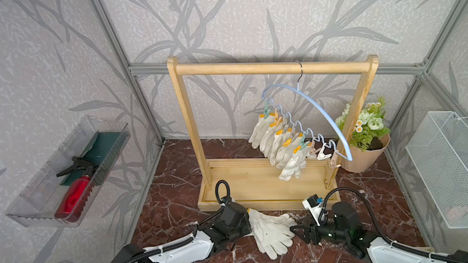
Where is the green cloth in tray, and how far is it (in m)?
(99, 152), 0.738 m
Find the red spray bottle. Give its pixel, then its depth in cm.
(71, 206), 57.1 cm
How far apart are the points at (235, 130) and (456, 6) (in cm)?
97.7
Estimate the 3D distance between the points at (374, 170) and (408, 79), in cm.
41.6
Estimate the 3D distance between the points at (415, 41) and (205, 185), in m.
0.99
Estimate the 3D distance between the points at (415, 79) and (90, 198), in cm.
123.9
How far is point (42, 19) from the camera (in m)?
0.61
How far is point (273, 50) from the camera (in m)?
0.93
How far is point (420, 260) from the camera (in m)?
0.50
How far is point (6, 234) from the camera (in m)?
0.53
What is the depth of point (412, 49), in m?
0.92
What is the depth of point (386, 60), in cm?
95.7
